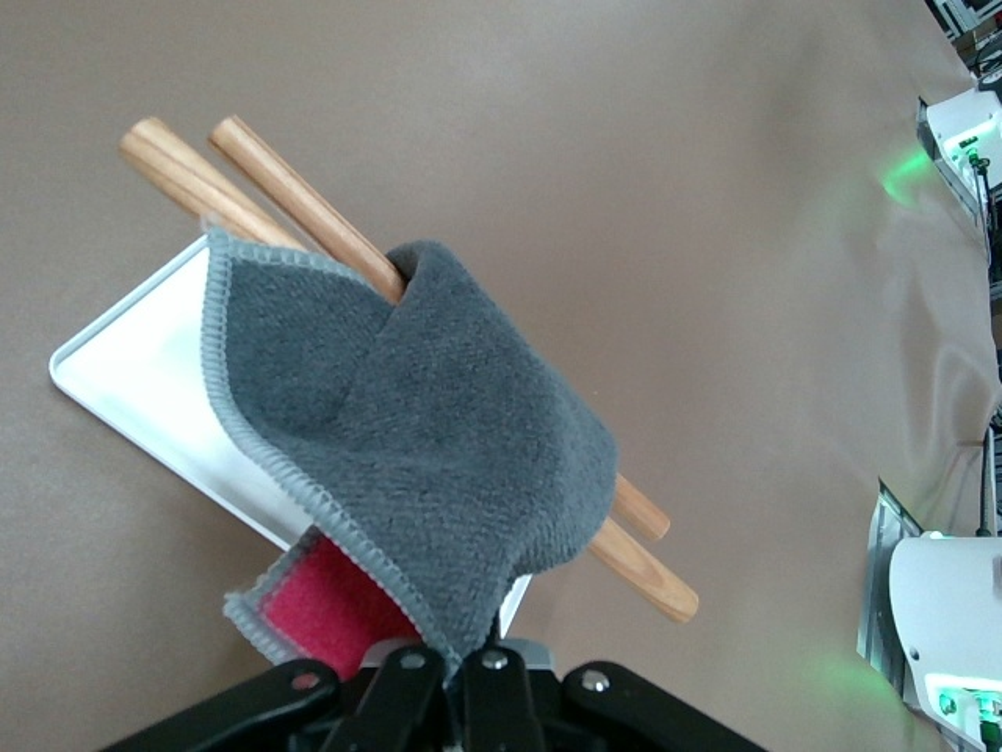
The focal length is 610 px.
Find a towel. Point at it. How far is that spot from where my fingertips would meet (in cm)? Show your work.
Where the fingertips would meet: pixel (467, 612), depth ≈ 16.4 cm
Towel: pixel (450, 469), depth ≈ 16.0 cm
Ahead = object depth - fingertip depth = 16.0 - 16.4 = -0.4 cm
Right of the fingertips ≈ -0.4 cm
Down from the fingertips ≈ -4.0 cm
Straight-line distance = √(ahead² + right² + down²) = √((-0.4)² + (-0.4)² + (-4.0)²) = 4.0 cm
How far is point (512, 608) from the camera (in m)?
0.326
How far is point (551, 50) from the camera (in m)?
0.518
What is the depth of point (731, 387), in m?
0.517
